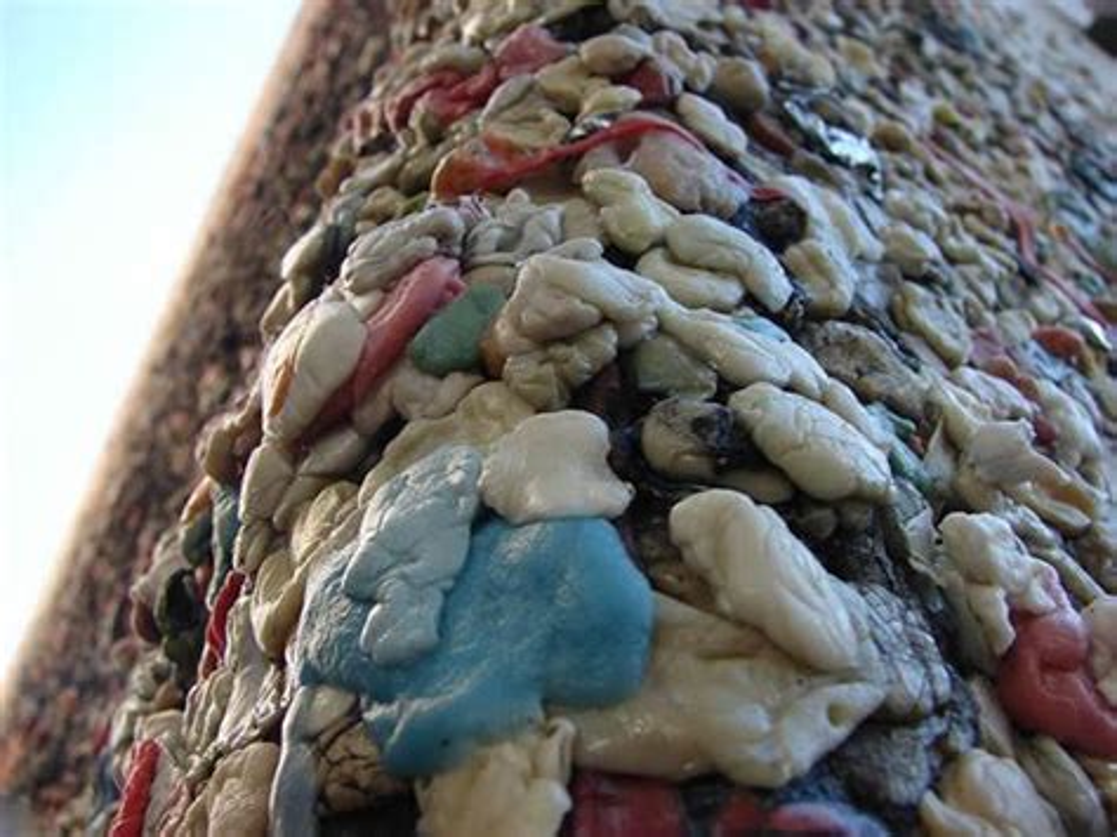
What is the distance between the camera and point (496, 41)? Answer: Looks like 39.3 cm.
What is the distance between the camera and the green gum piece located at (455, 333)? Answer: Looks like 30.7 cm.
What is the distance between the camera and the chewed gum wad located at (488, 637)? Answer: Looks like 26.6 cm.
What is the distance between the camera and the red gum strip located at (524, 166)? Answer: Looks like 34.7 cm.
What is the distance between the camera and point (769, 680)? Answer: Looks like 26.4 cm.
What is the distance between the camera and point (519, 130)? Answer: Looks like 35.9 cm.
